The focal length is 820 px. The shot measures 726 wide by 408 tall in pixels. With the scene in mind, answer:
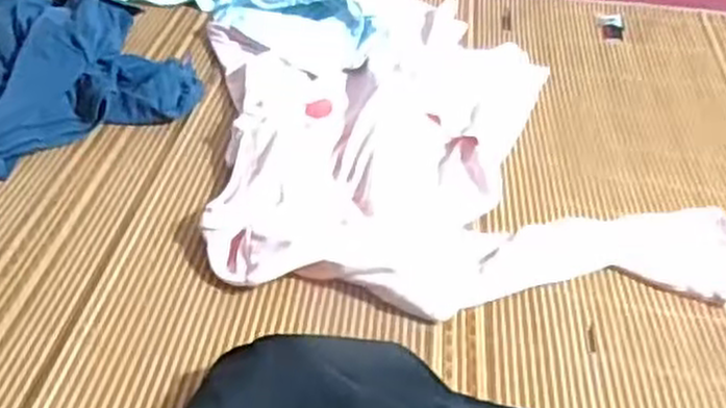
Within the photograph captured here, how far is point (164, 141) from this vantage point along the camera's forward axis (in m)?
0.793

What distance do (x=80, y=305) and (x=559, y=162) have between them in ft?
1.664

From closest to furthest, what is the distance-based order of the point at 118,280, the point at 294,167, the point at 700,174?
the point at 118,280 < the point at 294,167 < the point at 700,174

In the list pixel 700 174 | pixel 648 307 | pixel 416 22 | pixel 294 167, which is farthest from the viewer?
pixel 416 22

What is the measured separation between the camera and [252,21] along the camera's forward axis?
97.0cm

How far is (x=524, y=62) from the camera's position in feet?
3.384

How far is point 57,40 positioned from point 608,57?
68.7cm

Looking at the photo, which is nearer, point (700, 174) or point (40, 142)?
point (40, 142)

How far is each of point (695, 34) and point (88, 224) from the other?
0.863 metres

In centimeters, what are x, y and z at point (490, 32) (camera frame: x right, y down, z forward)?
(16.7, -22.9, 109.6)

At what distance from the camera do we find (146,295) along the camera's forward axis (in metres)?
0.632

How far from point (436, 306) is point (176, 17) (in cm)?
55.6

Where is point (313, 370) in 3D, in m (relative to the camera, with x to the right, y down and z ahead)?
(-0.034, 0.107, 0.546)

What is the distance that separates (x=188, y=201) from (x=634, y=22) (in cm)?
72.1

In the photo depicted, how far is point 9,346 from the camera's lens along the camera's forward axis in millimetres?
569

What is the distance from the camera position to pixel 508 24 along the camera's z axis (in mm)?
1121

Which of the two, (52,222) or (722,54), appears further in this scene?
(722,54)

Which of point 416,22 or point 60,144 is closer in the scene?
point 60,144

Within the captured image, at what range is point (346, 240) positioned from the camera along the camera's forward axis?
688mm

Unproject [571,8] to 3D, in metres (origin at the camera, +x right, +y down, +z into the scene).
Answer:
(0.291, -0.277, 1.172)

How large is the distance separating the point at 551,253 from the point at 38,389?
0.436 meters

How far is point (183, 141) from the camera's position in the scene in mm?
796

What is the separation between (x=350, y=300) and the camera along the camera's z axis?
0.675 metres
